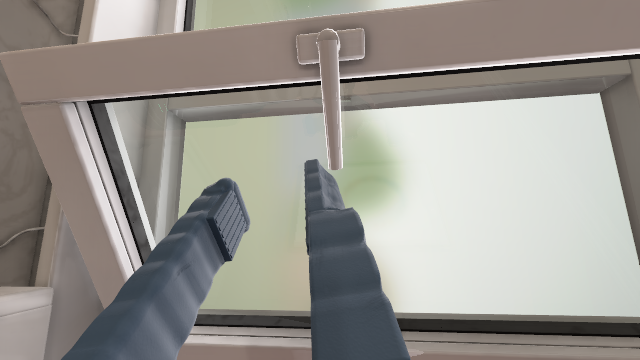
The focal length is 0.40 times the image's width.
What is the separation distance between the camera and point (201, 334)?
0.47 m

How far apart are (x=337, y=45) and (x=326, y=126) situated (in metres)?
0.07

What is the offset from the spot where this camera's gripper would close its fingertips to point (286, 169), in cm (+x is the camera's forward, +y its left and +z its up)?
(42.7, 6.8, 2.7)

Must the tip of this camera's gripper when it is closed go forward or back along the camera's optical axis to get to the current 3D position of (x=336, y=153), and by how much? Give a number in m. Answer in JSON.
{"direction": "forward", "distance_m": 0.081}

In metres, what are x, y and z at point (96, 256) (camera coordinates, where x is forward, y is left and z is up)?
(0.413, 0.338, -0.116)

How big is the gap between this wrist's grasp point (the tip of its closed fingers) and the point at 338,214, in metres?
0.08

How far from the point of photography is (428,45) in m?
0.28

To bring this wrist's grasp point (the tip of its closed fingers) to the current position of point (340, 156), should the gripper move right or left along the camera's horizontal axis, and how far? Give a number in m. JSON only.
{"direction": "right", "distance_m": 0.029}

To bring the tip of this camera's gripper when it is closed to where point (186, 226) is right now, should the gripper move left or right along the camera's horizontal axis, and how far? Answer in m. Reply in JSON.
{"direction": "left", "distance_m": 0.059}

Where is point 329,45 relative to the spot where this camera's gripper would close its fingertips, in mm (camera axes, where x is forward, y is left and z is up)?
(47, -17, 121)

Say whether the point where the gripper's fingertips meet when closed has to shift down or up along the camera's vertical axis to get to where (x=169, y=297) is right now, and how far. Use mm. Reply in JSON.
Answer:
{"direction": "down", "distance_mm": 43}

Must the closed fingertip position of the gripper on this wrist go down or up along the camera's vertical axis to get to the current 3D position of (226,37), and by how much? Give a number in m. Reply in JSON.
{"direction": "up", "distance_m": 0.156}

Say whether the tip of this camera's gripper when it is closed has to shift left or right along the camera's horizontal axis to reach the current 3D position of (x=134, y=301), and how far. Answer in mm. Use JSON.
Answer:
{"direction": "left", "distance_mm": 57}

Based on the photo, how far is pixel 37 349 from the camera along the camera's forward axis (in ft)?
1.22

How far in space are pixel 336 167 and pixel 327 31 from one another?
0.411ft

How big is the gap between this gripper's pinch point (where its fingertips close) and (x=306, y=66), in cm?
16.2

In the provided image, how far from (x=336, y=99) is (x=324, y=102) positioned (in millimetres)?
12

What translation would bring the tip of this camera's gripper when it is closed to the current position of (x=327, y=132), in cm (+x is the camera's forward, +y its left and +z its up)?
(7.6, -1.6, 5.0)

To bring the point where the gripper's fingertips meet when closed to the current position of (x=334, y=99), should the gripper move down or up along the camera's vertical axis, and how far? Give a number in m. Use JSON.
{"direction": "up", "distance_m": 0.078}

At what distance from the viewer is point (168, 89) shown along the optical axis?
31.9cm
